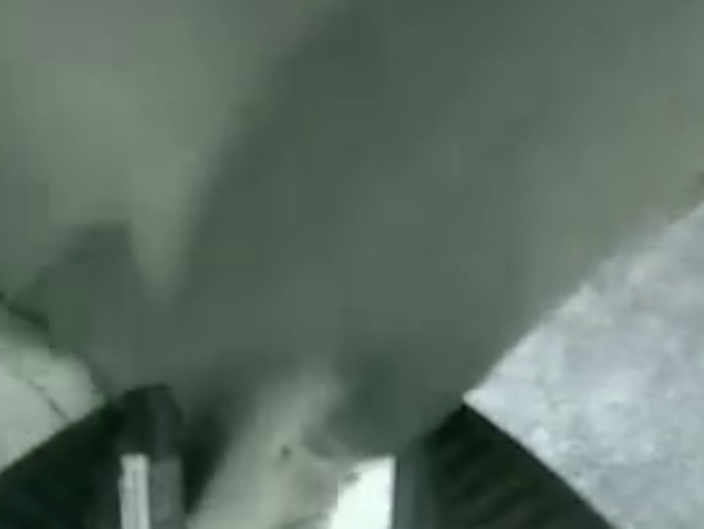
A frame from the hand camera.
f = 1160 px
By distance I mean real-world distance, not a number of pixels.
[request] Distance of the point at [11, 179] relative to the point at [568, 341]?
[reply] 0.090 m
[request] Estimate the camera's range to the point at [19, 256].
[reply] 0.133 m
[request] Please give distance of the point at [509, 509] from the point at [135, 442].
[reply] 0.038 m
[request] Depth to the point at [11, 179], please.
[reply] 0.128 m
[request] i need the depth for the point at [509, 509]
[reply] 0.109 m
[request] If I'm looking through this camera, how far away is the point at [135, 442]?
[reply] 0.118 m
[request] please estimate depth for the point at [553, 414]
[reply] 0.188 m
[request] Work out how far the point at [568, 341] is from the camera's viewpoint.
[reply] 0.179 m
